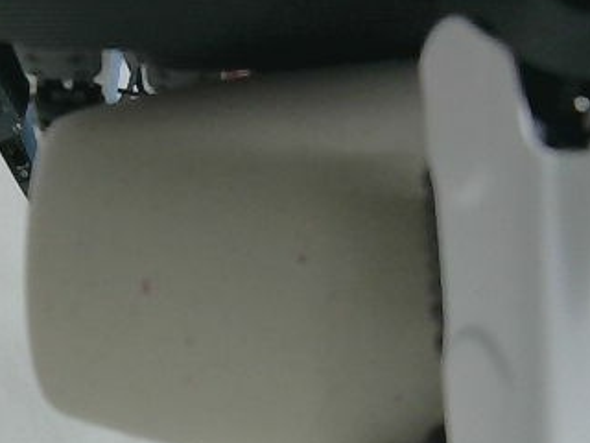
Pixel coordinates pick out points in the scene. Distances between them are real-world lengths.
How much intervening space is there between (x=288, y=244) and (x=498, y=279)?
0.03m

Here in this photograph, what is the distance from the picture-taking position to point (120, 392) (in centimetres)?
11.3

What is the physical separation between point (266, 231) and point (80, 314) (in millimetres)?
29

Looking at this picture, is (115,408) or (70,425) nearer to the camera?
(115,408)

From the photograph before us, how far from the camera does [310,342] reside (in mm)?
102

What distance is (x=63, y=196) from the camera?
115 mm

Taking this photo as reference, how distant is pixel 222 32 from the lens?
0.306ft

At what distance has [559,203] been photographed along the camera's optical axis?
0.252 feet

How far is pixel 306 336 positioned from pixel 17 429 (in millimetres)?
286

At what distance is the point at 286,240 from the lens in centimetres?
10.3

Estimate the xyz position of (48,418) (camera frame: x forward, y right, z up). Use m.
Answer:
(0.382, -0.114, -0.091)

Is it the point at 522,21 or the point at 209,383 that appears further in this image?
the point at 209,383

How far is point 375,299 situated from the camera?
3.99 inches

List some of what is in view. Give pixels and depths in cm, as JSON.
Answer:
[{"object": "beige cup", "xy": [225, 290], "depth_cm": 10.5}]

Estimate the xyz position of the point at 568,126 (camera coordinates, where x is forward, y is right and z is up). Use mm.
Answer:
(78, 23, 8)

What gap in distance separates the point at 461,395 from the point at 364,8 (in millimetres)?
41

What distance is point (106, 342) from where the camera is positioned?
0.366 ft

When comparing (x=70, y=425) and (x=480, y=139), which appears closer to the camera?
(x=480, y=139)
